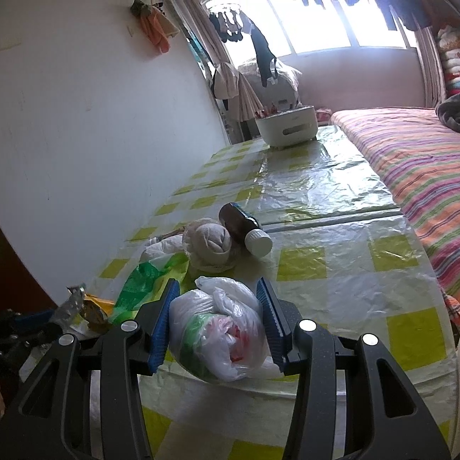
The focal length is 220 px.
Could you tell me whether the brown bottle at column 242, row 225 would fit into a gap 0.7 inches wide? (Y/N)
N
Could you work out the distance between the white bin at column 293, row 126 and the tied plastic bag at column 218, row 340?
About 27.6 inches
